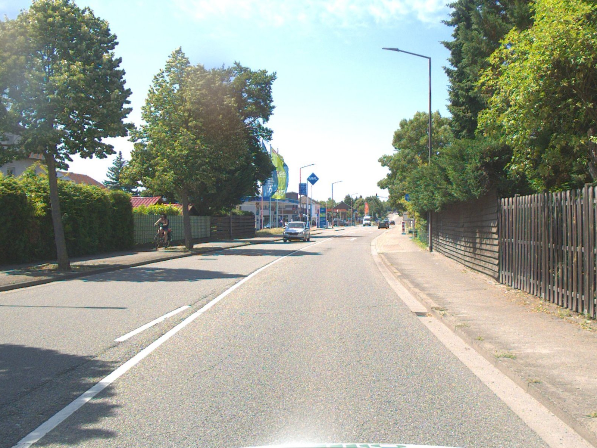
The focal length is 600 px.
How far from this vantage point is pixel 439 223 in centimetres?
2594

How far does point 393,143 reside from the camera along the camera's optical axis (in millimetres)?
52582

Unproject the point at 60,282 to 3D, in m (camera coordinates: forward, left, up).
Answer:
(14.31, 5.54, -1.29)

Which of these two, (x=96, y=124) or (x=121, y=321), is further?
(x=96, y=124)

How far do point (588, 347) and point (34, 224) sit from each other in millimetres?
18596

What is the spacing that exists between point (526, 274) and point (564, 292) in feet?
6.42

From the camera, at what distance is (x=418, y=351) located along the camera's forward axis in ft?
23.0

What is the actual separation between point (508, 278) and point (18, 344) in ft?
31.8

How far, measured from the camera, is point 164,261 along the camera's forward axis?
2170 centimetres

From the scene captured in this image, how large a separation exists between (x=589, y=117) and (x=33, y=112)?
14.3 metres

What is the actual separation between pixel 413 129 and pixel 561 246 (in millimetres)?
38915

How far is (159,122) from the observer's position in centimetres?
2906

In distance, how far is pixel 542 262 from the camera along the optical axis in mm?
10768

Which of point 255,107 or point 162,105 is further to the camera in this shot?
point 255,107

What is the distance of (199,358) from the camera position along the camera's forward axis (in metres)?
6.57

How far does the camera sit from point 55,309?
398 inches

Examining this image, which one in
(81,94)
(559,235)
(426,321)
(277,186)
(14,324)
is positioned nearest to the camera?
(14,324)

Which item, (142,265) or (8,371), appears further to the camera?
(142,265)

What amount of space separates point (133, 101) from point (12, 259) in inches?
274

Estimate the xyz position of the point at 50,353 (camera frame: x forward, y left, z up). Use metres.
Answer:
(6.79, 2.73, -1.36)

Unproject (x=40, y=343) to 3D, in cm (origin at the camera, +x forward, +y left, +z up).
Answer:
(727, 304, -134)

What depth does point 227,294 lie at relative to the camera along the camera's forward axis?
40.0 feet

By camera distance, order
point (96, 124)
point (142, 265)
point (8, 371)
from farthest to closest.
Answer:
point (142, 265)
point (96, 124)
point (8, 371)
